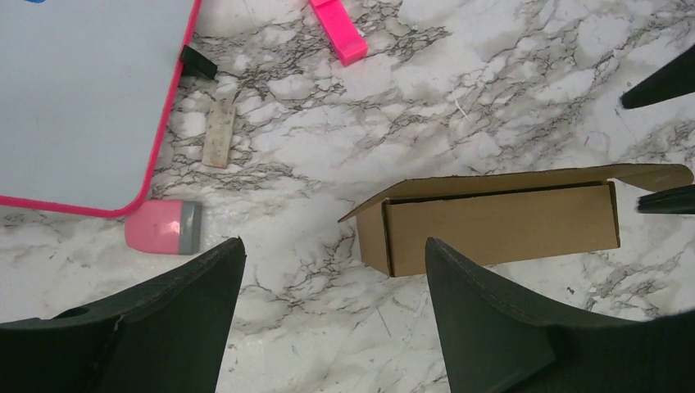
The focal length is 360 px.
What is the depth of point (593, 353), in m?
0.050
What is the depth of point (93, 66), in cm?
23.1
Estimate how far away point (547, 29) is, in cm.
36.4
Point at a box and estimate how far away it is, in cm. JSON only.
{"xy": [522, 216], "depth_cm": 24.8}
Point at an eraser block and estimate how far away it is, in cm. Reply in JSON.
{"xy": [162, 225], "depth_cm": 27.5}
